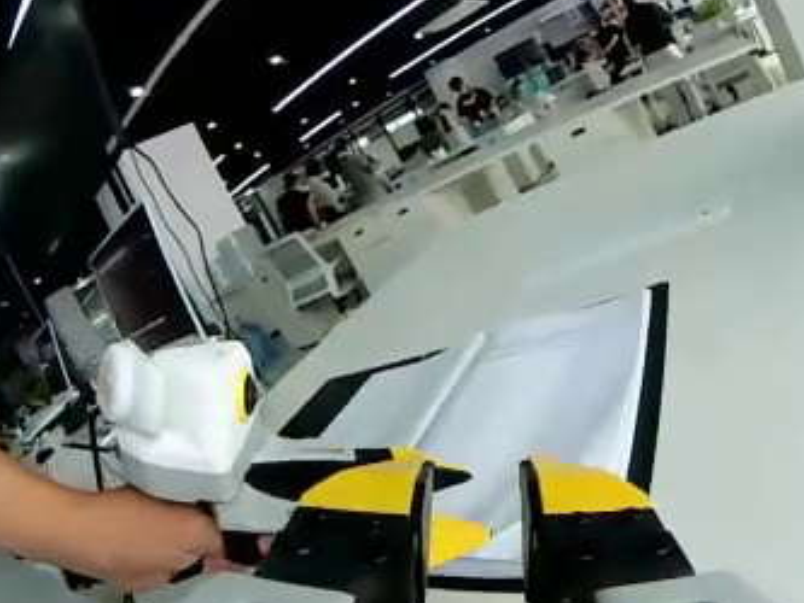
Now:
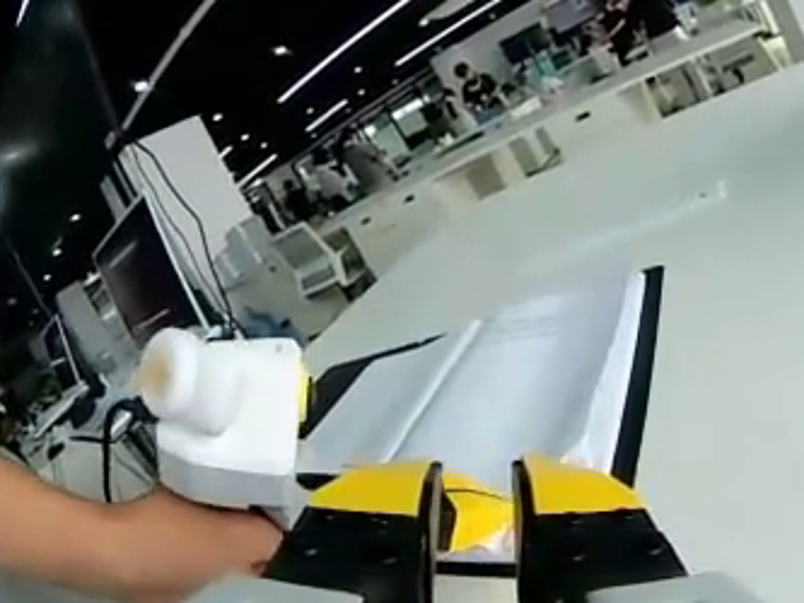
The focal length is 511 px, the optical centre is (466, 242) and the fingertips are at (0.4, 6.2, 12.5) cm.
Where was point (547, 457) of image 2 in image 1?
[554, 457]
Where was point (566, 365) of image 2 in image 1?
[575, 380]
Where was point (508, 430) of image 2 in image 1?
[519, 444]
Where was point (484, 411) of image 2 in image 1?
[494, 425]
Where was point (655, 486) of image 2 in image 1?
[668, 497]
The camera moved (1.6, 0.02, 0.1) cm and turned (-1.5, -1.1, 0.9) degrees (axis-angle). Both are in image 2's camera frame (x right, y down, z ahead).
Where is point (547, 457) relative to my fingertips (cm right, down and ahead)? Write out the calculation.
Same point in image 1: (554, 457)
Lens distortion: too large to triangulate
Depth ~ 28.4 cm
Right of the camera ~ 4.8 cm
Down from the camera ~ 12.9 cm
From the fingertips = (right, down, depth) - fingertips = (4.8, 12.9, 28.4) - (0.4, 6.2, 12.5) = (4.4, 6.7, 15.9) cm
Between the fingers? no
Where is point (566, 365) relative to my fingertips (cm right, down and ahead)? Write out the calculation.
Same point in image 1: (575, 380)
Lens distortion: small
With the camera's turn undone = (575, 380) rotated by (1.5, 1.1, -0.9) degrees = (587, 365)
Shift in x = 587 - 566 = 21 px
Pixels from centre = 587 - 466 = 121 px
Depth = (focal length * move right - pixels from centre * move ahead) / shift = (511 * 1.6 - 121 * 0.1) / 21 = (817.6 - 12.1) / 21 = 805.5 / 21 = 38.4 cm
Right of the camera ~ 7.7 cm
Down from the camera ~ 9.6 cm
From the fingertips = (right, down, depth) - fingertips = (7.7, 9.6, 38.4) - (0.4, 6.2, 12.5) = (7.3, 3.4, 25.9) cm
Between the fingers? no
